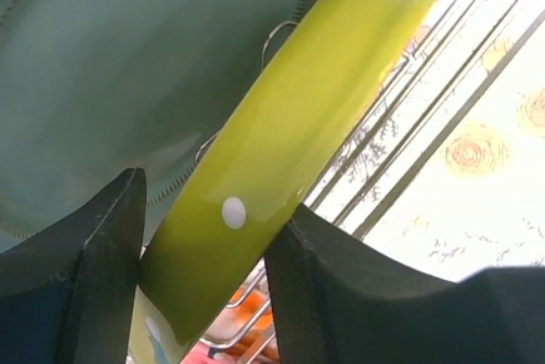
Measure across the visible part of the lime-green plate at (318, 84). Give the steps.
Actual size ≈ 2.4 cm
Edge pixels: (234, 113), (318, 172)
Apparent size = √((318 - 234)² + (172 - 113)²) = 103 px
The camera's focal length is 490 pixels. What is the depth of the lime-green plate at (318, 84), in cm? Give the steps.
Distance = focal length × actual size / apparent size = 490 × 2.4 / 103 = 11.4 cm
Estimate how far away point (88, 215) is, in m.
0.103
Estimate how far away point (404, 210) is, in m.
0.296
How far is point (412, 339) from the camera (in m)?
0.036
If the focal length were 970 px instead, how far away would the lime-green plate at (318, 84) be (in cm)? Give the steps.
Distance = focal length × actual size / apparent size = 970 × 2.4 / 103 = 22.6 cm
